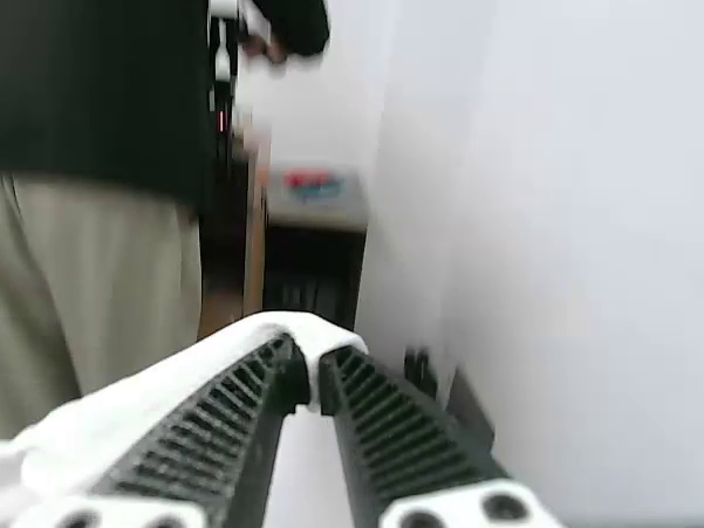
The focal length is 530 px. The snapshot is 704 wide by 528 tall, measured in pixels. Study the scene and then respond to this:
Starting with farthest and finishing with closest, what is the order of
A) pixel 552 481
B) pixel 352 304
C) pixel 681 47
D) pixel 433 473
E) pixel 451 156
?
1. pixel 352 304
2. pixel 451 156
3. pixel 552 481
4. pixel 681 47
5. pixel 433 473

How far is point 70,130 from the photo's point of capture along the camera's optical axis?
60.6 cm

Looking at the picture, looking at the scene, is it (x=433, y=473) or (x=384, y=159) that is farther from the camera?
(x=384, y=159)

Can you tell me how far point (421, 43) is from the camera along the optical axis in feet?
3.34

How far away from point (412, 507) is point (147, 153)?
664 mm

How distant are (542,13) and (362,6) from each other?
387mm

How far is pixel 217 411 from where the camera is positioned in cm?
9.9

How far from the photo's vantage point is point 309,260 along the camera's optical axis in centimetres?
126.7

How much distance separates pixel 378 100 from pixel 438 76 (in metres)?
0.14

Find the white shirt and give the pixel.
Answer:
(148, 415)

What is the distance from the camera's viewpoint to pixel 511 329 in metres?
0.93

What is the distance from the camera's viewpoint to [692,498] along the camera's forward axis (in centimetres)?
55.8

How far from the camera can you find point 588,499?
0.73 metres

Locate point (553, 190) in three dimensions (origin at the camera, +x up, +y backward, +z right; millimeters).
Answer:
(109, -788, 295)

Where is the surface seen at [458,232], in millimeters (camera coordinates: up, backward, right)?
(66, -1111, 222)

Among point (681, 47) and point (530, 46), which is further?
point (530, 46)

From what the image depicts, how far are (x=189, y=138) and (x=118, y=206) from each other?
0.13 meters

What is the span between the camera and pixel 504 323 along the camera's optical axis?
948mm
